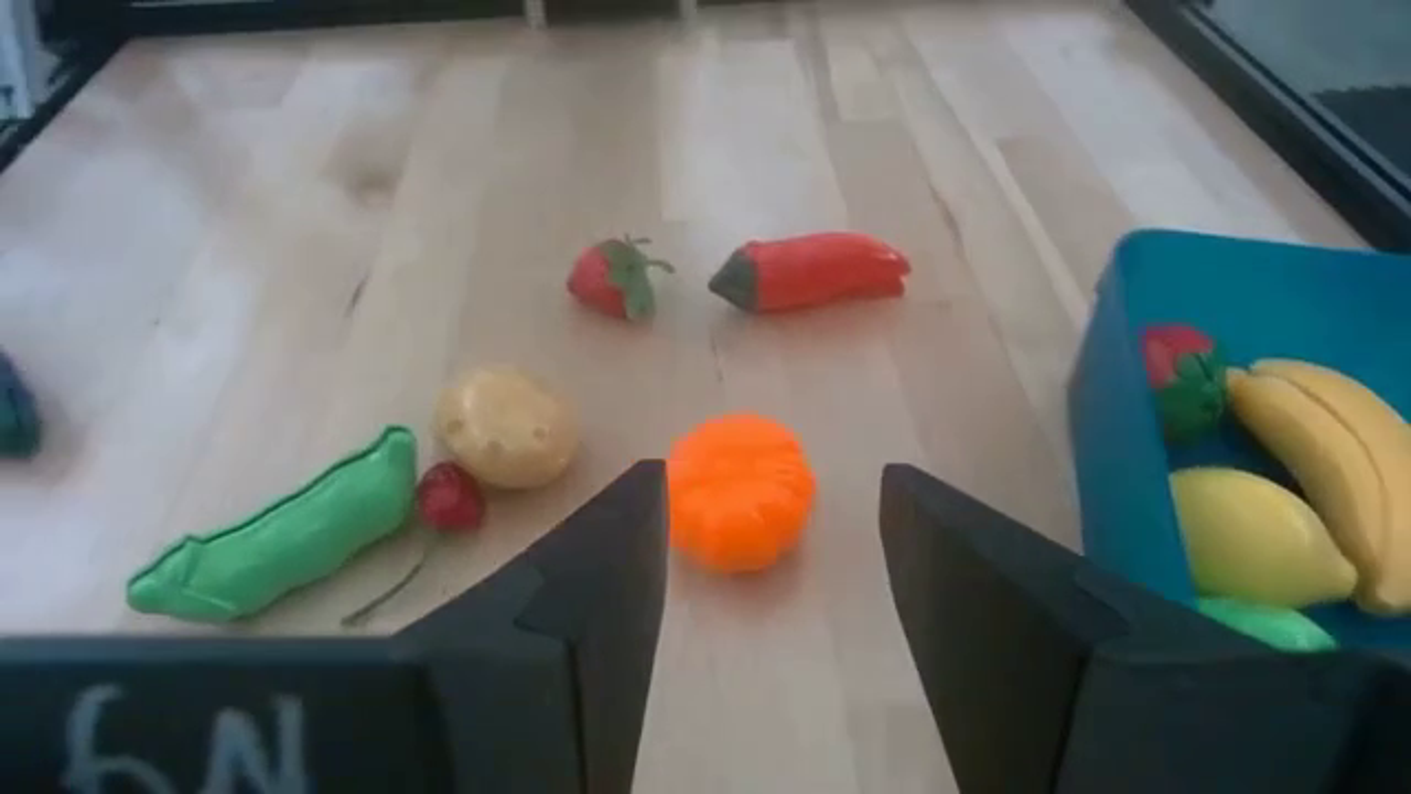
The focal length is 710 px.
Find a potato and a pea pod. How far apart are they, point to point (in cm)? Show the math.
Potato: pixel (505, 426), depth ≈ 24.3 cm
Pea pod: pixel (278, 532), depth ≈ 22.5 cm
Difference across the image ≈ 7.6 cm
Depth difference = 24.3 - 22.5 = 1.8 cm
Distance = sqrt(difference across the image^2 + depth difference^2) = sqrt(7.6^2 + 1.8^2) = 7.8 cm
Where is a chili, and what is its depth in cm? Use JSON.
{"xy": [814, 270], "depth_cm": 30.4}
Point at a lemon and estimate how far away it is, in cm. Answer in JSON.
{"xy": [1257, 532], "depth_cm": 20.3}
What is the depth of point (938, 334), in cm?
30.9
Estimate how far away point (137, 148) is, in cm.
42.1
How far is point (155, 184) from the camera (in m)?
0.397
